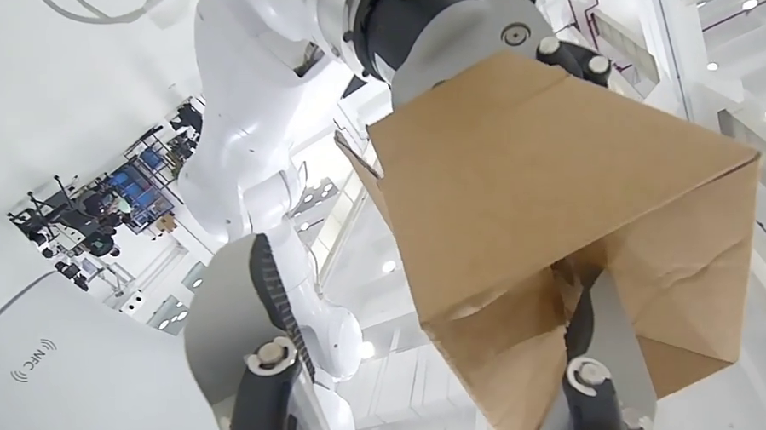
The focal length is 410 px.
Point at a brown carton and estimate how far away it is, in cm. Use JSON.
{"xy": [523, 175], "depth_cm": 10.8}
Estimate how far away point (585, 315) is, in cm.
10.0
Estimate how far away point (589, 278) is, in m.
0.110
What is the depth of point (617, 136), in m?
0.105
